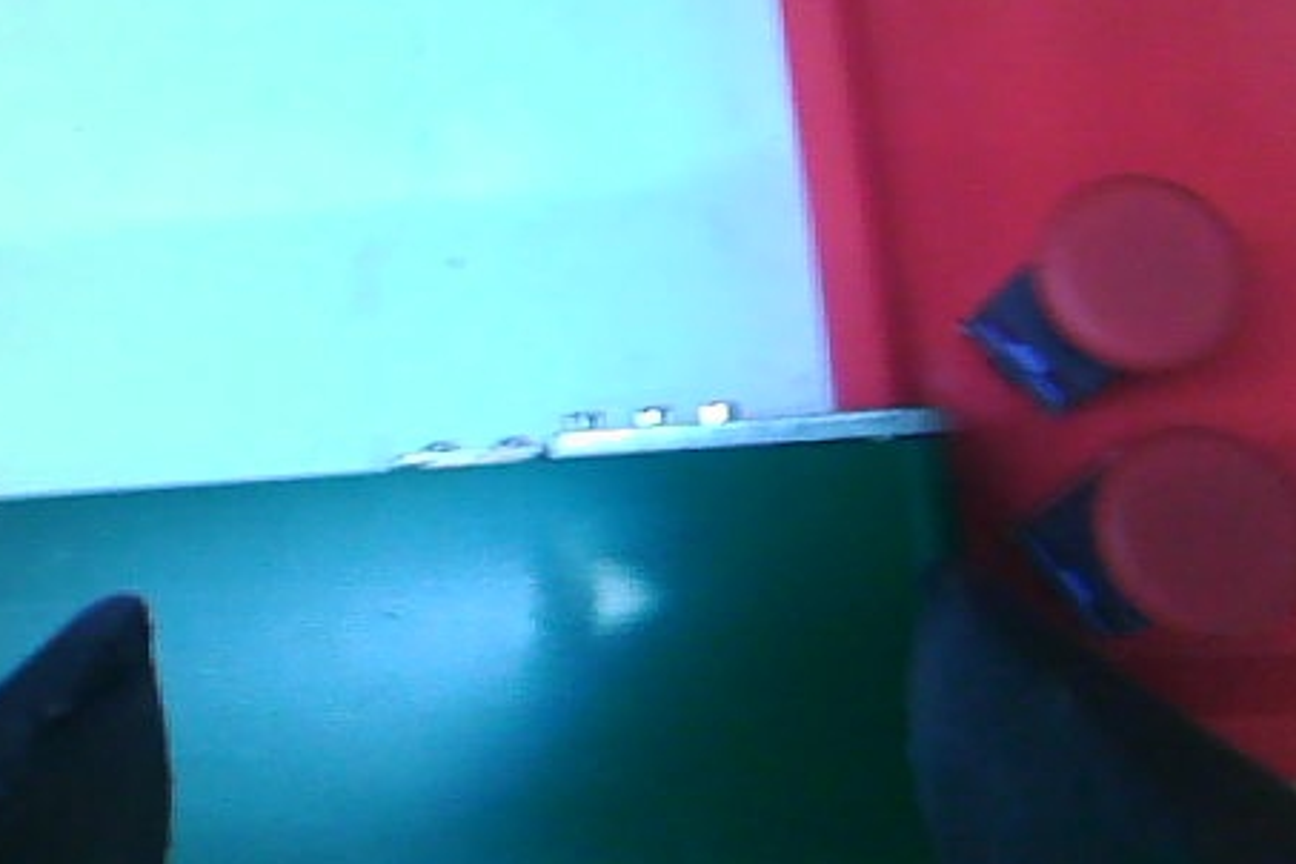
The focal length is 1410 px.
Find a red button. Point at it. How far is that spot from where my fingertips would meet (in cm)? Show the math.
Where the fingertips would meet: pixel (557, 691), depth ≈ 11.7 cm
Red button: pixel (1137, 267), depth ≈ 27.0 cm
Forward = object depth - fingertip depth = 27.0 - 11.7 = 15.3 cm
Right of the fingertips ≈ 11.4 cm
Down from the fingertips ≈ -3.9 cm
Straight-line distance = √(forward² + right² + down²) = √(15.3² + 11.4² + (-3.9)²) = 19.5 cm
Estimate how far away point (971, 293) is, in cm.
34.5
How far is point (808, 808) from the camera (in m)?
0.266
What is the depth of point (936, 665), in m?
0.106
